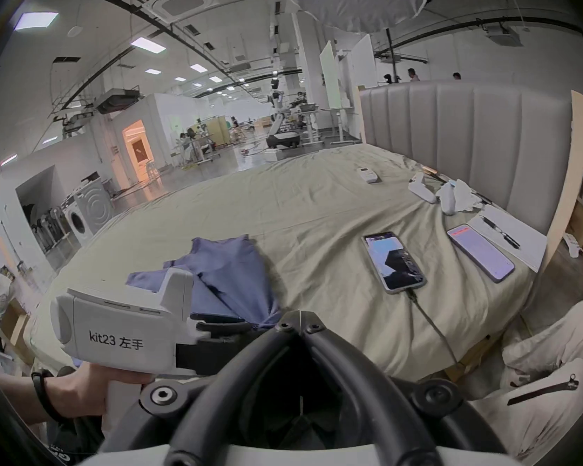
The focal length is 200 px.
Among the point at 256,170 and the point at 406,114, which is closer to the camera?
the point at 406,114

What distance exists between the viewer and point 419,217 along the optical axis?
16.35 inches

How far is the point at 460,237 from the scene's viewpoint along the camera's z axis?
318mm

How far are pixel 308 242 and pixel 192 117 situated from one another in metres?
8.174

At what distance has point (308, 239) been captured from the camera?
43.9cm

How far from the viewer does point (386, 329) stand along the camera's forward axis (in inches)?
9.06

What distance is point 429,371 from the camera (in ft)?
0.566

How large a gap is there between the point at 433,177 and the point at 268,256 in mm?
633

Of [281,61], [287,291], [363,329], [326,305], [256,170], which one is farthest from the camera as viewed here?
[281,61]

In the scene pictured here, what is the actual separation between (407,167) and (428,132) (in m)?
0.169

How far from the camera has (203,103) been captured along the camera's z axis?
5939mm

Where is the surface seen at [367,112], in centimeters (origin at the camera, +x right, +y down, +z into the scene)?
(42.7, -69.1, 94.6)

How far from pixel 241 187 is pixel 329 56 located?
13.237 ft

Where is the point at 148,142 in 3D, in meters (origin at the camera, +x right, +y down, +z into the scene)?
(-5.147, -3.175, 5.458)

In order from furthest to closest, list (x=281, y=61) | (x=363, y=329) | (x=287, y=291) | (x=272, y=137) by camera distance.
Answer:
(x=281, y=61) > (x=272, y=137) > (x=287, y=291) > (x=363, y=329)

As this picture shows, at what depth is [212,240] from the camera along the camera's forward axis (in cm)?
51.6

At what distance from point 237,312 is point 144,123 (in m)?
8.075

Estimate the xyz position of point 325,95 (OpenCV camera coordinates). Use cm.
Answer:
(92.4, -395.3, 475.8)

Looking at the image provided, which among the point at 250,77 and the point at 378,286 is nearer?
the point at 378,286

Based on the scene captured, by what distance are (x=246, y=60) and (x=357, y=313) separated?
8.424 metres

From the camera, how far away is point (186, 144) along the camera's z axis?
18.288ft

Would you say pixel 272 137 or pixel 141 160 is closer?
pixel 272 137

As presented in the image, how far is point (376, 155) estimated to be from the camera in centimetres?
86.5
